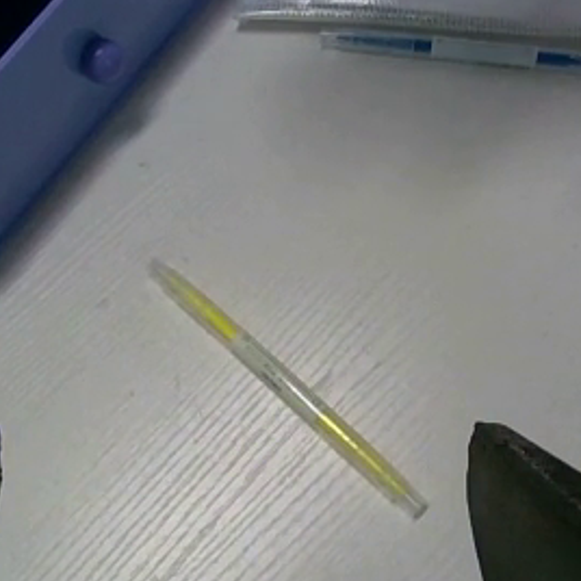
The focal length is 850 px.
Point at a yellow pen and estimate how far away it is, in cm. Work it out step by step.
Position in the image: (196, 304)
Endpoints: (152, 261), (424, 513)
Apparent size = sqrt((424 - 152)^2 + (513 - 261)^2) = 371 px
Real size: about 15.7 cm
Distance = focal length * real size / apparent size = 850 * 15.7 / 371 = 36.0 cm
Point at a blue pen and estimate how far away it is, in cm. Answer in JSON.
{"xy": [389, 44], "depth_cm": 40.4}
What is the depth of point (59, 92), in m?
0.364
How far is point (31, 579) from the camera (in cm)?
33.3
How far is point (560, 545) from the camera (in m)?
0.101
